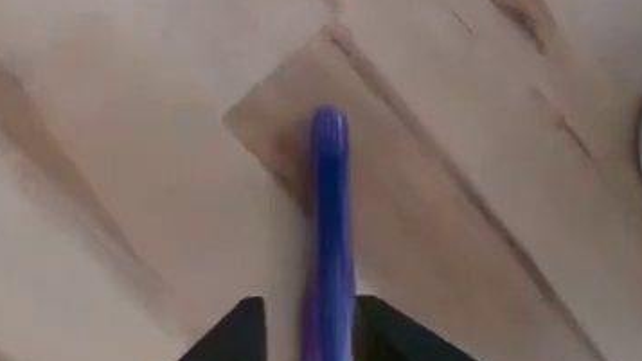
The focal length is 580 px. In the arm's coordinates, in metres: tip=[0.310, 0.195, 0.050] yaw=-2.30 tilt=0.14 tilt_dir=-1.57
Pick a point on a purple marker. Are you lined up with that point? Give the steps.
Purple marker: at (324, 252)
Where the gripper would land: (275, 233)
Gap right in the image ≈ 0.014 m
Gap up in the image ≈ -0.005 m
Image right, in the arm's axes = (cos(yaw), sin(yaw)) = (cos(-2.30), sin(-2.30)) = (-0.666, -0.746)
Image up, in the arm's axes = (-sin(yaw), cos(yaw)) = (0.746, -0.666)
Move = gap right · image right + gap up · image up = 0.014 · (-0.666, -0.746) + (-0.005) · (0.746, -0.666) = (-0.013, -0.007) m
Goal = tip + move = (0.310, 0.195) + (-0.013, -0.007) = (0.297, 0.188) m
Length of the move = √((-0.013)² + (-0.007)²) = 0.015 m
Lined up (within 0.02 m)? 0.015 < 0.02, so yes
